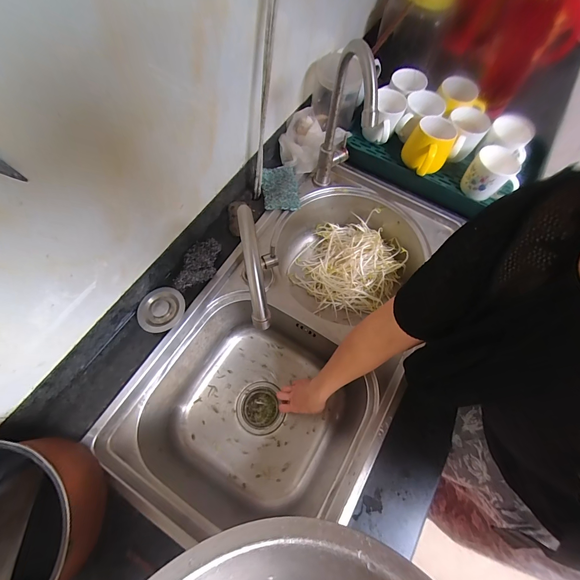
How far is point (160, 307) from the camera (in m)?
0.519
